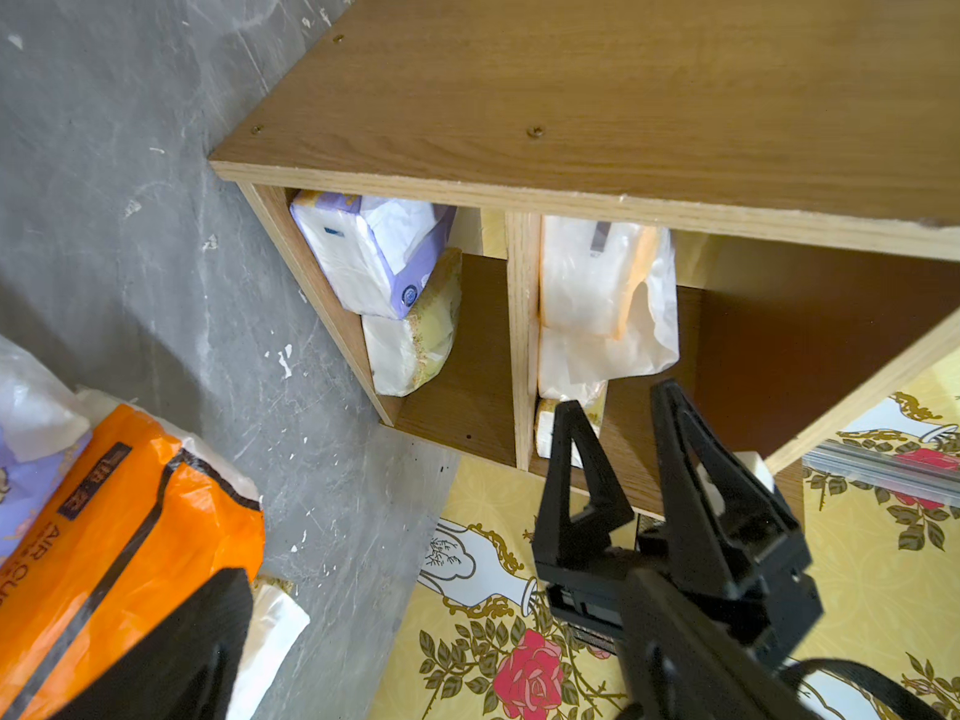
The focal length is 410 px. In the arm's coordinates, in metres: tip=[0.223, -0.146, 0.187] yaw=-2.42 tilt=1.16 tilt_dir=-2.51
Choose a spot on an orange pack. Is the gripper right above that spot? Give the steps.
Orange pack: at (145, 522)
Where the gripper would land: (64, 428)
Offset right in the image: about -0.002 m
Offset up in the image: about -0.029 m
Image right, in the arm's axes = (cos(yaw), sin(yaw)) = (cos(-2.42), sin(-2.42)) = (-0.751, -0.661)
Image up, in the arm's axes = (-sin(yaw), cos(yaw)) = (0.661, -0.751)
Move = offset right * image right + offset up * image up = -0.002 * (-0.751, -0.661) + (-0.029) * (0.661, -0.751) = (-0.018, 0.023) m
New position = tip + move = (0.223, -0.146) + (-0.018, 0.023) = (0.205, -0.123) m
Length of the move = sqrt((-0.018)^2 + 0.023^2) = 0.029 m
Lined up (within 0.02 m)? 0.029 >= 0.02, so no
